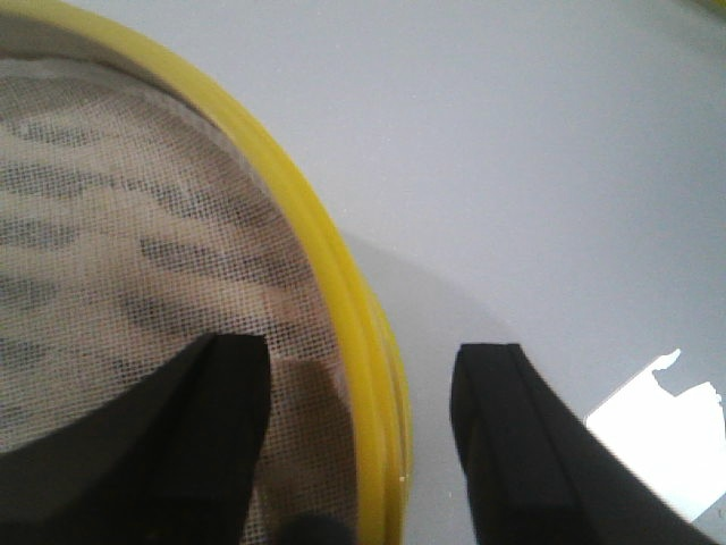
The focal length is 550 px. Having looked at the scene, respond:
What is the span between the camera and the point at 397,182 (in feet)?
0.769

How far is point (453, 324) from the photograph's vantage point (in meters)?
0.220

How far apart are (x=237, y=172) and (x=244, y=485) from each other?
0.081m

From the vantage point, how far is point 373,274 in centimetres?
22.7

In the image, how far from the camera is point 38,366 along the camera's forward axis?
0.138m

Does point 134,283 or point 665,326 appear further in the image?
point 665,326

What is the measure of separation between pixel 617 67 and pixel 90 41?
0.673 ft

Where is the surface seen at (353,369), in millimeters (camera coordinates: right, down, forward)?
(-2, 22, 101)

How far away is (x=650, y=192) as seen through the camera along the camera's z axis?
0.227 m

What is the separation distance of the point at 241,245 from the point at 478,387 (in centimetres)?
7.2

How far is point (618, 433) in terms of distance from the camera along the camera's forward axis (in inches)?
8.20

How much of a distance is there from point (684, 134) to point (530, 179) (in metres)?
0.066

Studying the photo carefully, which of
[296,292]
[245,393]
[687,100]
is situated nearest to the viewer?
[245,393]

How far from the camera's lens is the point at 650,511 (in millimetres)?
68

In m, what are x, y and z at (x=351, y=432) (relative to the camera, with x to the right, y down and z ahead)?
(-0.003, 0.043, 0.129)

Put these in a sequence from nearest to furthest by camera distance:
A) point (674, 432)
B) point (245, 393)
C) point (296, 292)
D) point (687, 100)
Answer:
point (245, 393) → point (296, 292) → point (674, 432) → point (687, 100)

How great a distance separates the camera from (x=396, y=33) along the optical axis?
24.9 cm

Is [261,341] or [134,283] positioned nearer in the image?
[261,341]

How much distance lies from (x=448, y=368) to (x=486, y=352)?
0.112 meters

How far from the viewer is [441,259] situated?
226 millimetres

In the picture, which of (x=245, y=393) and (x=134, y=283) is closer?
(x=245, y=393)

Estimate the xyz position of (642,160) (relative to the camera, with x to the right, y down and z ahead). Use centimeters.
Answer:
(11.4, -3.5, 23.0)

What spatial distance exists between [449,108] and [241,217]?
0.131m
